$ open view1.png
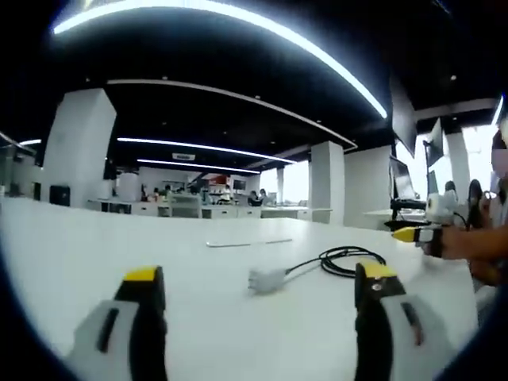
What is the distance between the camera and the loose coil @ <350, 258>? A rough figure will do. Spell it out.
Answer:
thirty-three centimetres
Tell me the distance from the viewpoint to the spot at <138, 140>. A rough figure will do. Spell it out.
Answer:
three hundred ninety-four centimetres
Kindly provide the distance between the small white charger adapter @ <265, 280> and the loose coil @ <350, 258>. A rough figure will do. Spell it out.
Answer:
twenty-five centimetres
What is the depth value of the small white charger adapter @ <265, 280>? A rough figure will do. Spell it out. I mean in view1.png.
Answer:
twenty-two centimetres
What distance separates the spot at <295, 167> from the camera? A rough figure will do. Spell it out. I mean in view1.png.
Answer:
six hundred one centimetres
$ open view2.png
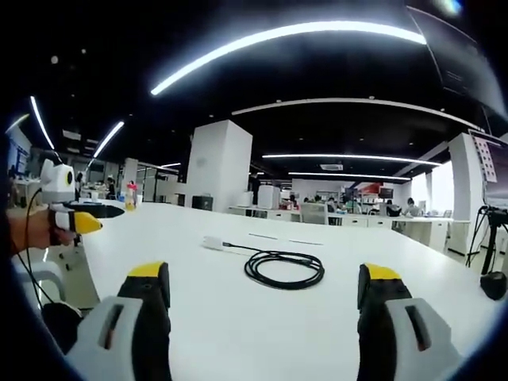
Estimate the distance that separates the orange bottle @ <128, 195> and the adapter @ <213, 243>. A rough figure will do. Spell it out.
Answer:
eighty-six centimetres
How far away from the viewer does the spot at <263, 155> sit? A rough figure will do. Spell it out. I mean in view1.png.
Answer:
five hundred sixty-one centimetres
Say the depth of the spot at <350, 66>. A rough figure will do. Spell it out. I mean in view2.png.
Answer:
one hundred sixty-one centimetres
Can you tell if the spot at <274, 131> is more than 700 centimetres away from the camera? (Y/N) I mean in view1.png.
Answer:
N
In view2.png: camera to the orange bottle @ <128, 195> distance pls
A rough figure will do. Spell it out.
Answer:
eighty-three centimetres
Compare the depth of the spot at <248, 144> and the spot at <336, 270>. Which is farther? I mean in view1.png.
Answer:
the spot at <248, 144>
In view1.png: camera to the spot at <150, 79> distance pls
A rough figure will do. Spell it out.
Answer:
one hundred eighty-six centimetres
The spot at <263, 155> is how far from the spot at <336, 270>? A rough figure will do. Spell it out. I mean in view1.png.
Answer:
five hundred fifty centimetres
